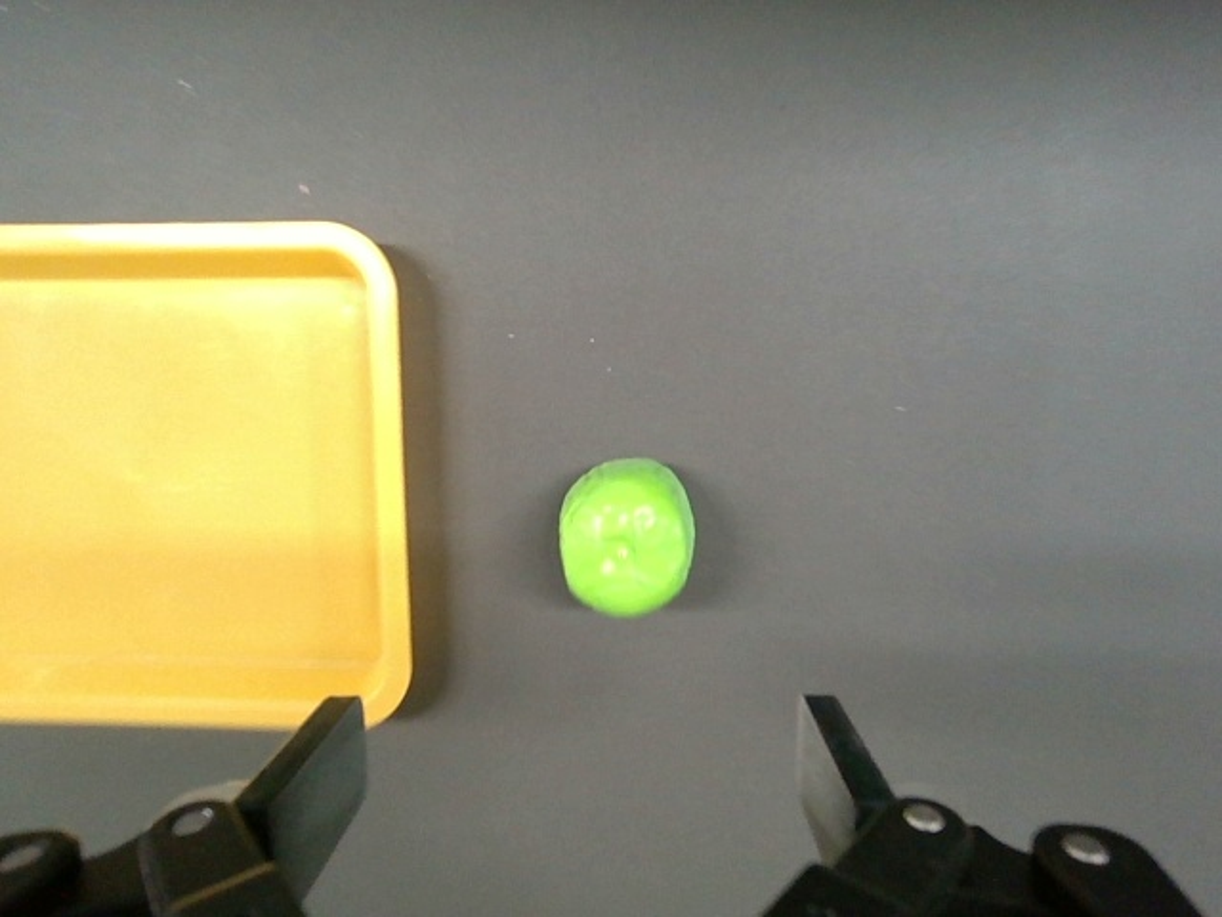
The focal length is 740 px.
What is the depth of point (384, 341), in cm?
36.7
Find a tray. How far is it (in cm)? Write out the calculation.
Position in the image: (205, 533)
Endpoints: (205, 224), (205, 725)
Apparent size = 725 - 224 = 501 px
True size ≈ 26.4 cm
Depth = focal length · true size / apparent size = 740 · 26.4 / 501 = 39.0 cm
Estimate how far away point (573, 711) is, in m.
0.41
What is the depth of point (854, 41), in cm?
36.5
